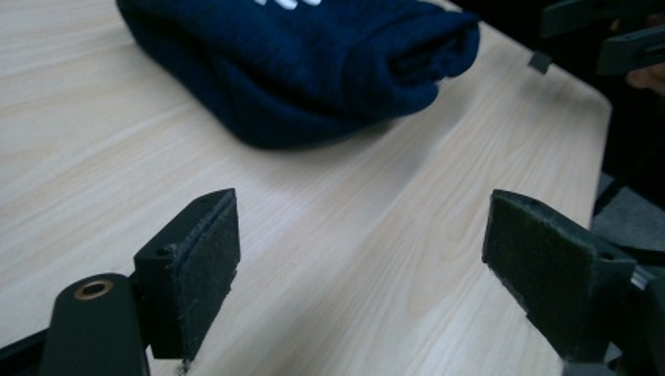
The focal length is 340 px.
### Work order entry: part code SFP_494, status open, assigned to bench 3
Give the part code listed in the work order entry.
SFP_494

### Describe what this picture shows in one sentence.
A dark blue piece of fabric with some white marks lies bundled on a light wood-grain table, with two black gripper fingers open in the foreground.

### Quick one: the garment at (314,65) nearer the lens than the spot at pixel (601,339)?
No.

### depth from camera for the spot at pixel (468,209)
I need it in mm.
201

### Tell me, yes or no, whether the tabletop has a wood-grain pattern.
Yes, the tabletop has a wood-grain pattern.

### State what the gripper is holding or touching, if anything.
Nothing; it's open and empty.

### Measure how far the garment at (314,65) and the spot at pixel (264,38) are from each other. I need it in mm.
28

